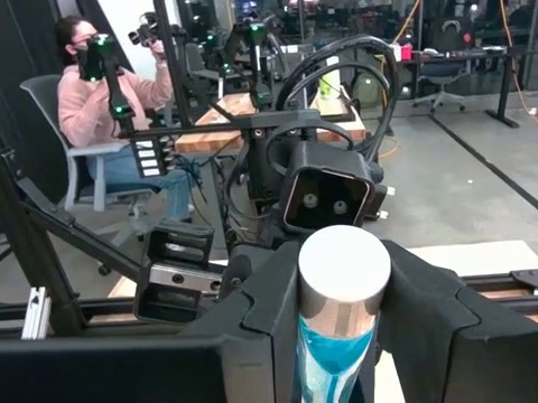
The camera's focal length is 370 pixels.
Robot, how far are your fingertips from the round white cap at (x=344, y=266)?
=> about 22 millimetres
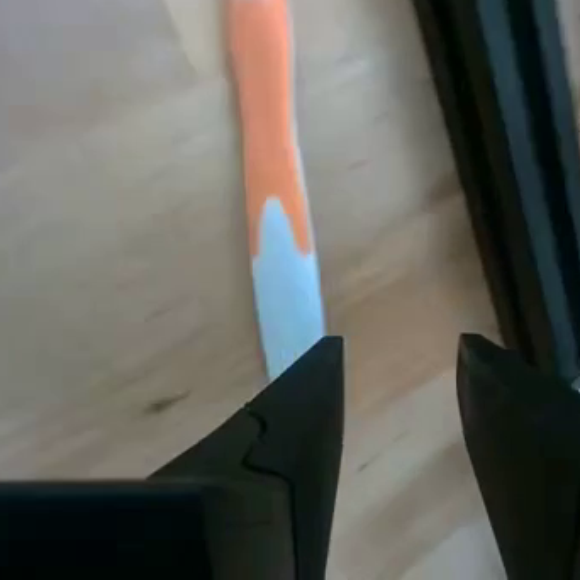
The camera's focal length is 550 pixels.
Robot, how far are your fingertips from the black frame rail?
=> about 48 millimetres
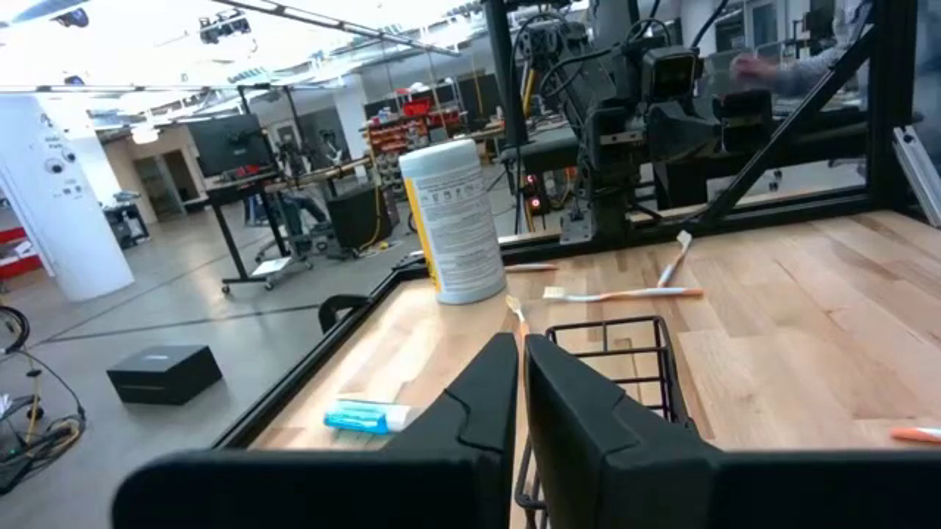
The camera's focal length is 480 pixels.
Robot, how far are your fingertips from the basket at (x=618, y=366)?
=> about 335 millimetres
